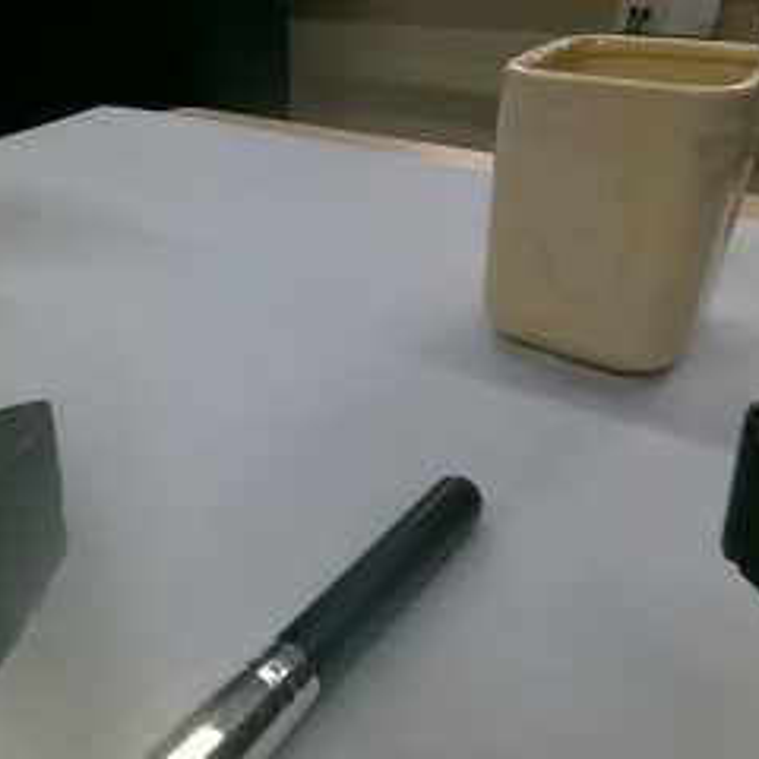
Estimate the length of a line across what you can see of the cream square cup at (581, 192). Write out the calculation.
Actual size ≈ 8.3 cm
Opposite edges: (494, 180), (735, 215)
Size in the image = √((735 − 494)² + (215 − 180)²) = 244 px
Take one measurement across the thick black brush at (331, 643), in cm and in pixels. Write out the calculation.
Actual size ≈ 1.6 cm
Opposite edges: (302, 612), (347, 661)
Size in the image = √((347 − 302)² + (661 − 612)²) = 67 px
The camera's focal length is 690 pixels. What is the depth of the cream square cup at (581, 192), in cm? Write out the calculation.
Distance = focal length × actual size / size in the image = 690 × 8.3 / 244 = 23.5 cm
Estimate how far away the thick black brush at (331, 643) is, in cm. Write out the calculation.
Distance = focal length × actual size / size in the image = 690 × 1.6 / 67 = 16.5 cm
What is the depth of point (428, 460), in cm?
23.6
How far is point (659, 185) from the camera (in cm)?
22.2
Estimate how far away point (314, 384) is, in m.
0.28
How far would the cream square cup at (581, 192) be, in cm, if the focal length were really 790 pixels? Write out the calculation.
Distance = focal length × actual size / size in the image = 790 × 8.3 / 244 = 26.9 cm
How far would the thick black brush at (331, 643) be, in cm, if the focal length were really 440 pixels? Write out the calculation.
Distance = focal length × actual size / size in the image = 440 × 1.6 / 67 = 10.5 cm
